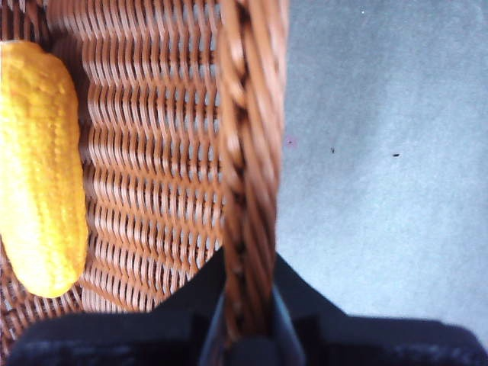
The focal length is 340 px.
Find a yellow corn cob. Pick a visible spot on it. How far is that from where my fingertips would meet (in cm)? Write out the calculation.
Where the fingertips would meet: pixel (249, 248), depth: about 13.4 cm
Yellow corn cob: pixel (42, 163), depth: about 18.4 cm
Forward = object depth - fingertip depth = 18.4 - 13.4 = 5.0 cm
Right of the fingertips: about -11.1 cm
Down from the fingertips: about -3.6 cm
Distance = sqrt(forward^2 + right^2 + down^2) = sqrt(5.0^2 + (-11.1)^2 + (-3.6)^2) = 12.7 cm
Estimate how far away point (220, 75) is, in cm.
8.8
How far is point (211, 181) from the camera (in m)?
0.171
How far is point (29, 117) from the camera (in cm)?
17.8
